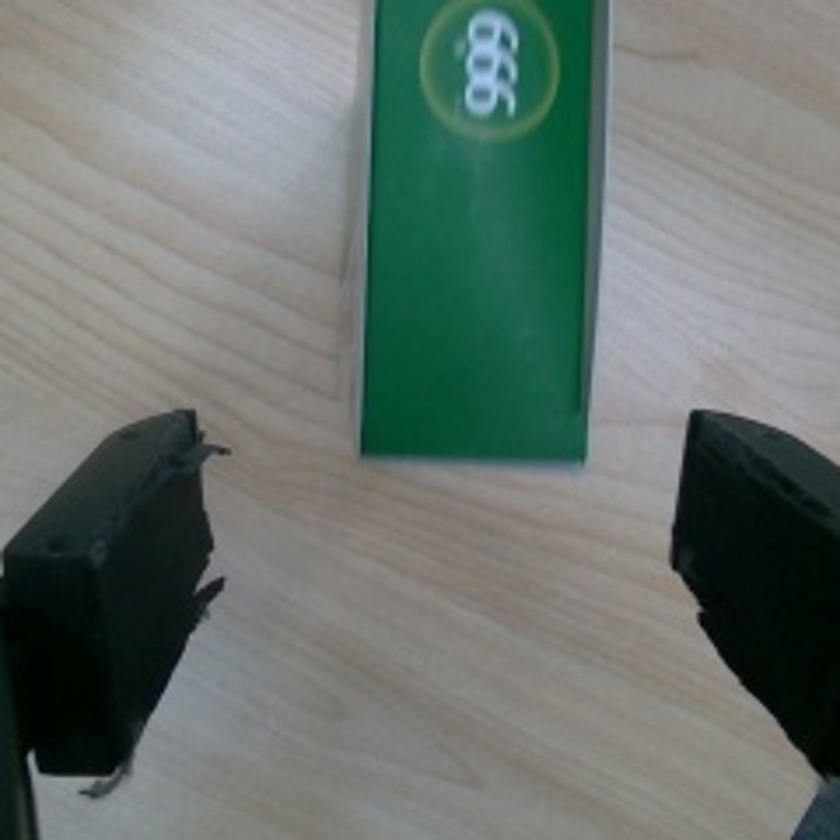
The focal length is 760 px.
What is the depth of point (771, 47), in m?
0.23
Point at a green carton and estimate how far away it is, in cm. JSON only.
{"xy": [481, 225], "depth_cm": 8.7}
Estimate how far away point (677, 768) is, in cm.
24.1
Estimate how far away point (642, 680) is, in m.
0.24
